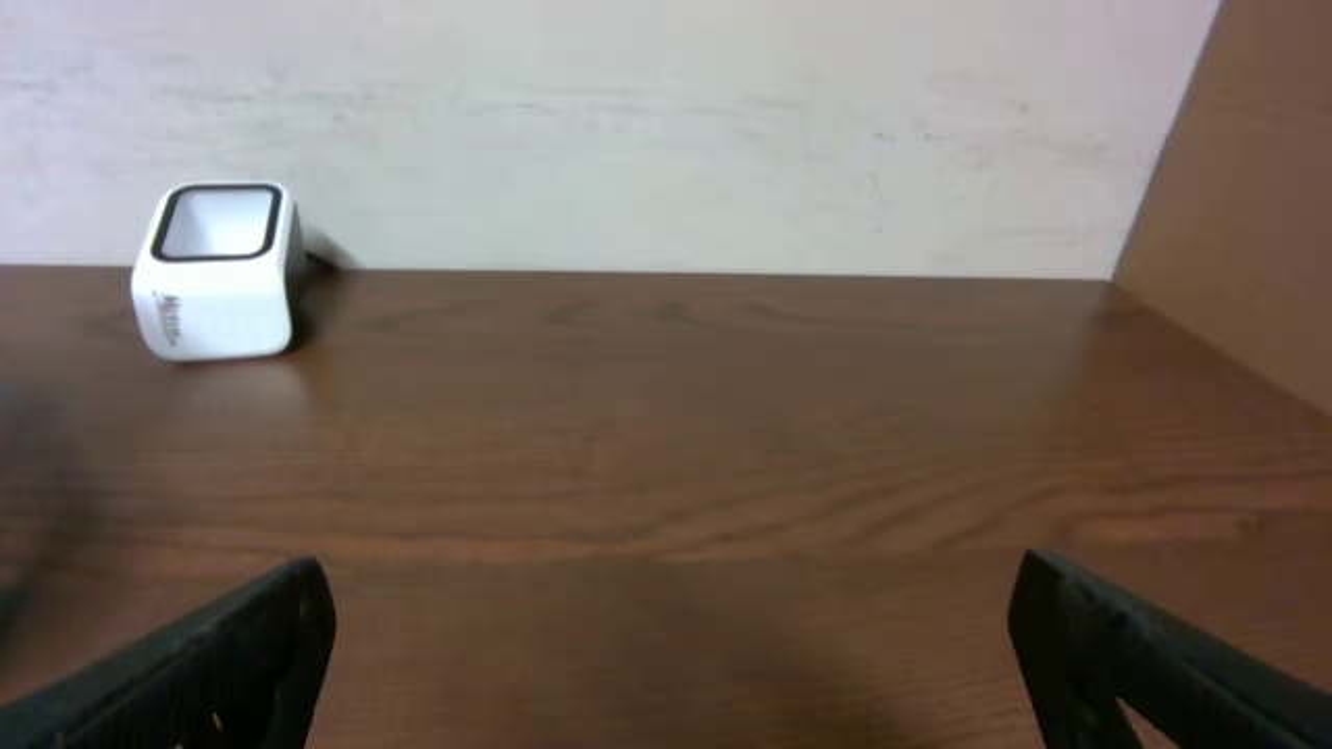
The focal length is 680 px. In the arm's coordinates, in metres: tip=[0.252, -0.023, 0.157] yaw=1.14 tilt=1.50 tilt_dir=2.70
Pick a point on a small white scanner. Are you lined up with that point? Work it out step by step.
Small white scanner: pixel (219, 267)
Spot straight below the gripper: below the picture
Gap right in the picture ≈ -0.278 m
Gap up in the picture ≈ 0.336 m
Picture right, in the arm's axes = (cos(yaw), sin(yaw)) = (cos(1.14), sin(1.14)) = (0.418, 0.909)
Picture up, in the arm's axes = (-sin(yaw), cos(yaw)) = (-0.909, 0.418)
Move = gap right · picture right + gap up · picture up = -0.278 · (0.418, 0.909) + 0.336 · (-0.909, 0.418) = (-0.422, -0.112) m
New position = tip + move = (0.252, -0.023) + (-0.422, -0.112) = (-0.170, -0.135) m
Distance to move = √((-0.422)² + (-0.112)²) = 0.437 m
Lined up (within 0.02 m)? 0.437 ≥ 0.02, so no
